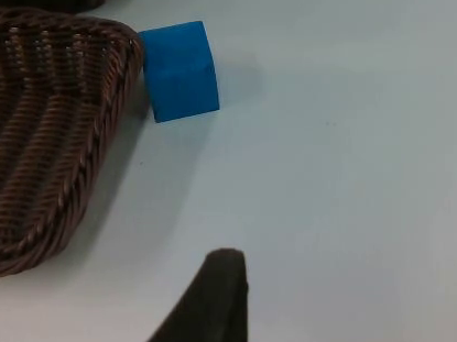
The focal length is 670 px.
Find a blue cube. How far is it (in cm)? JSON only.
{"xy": [178, 65], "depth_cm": 46.8}
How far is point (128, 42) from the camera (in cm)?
45.6
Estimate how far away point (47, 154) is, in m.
0.46
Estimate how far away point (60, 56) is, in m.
0.49
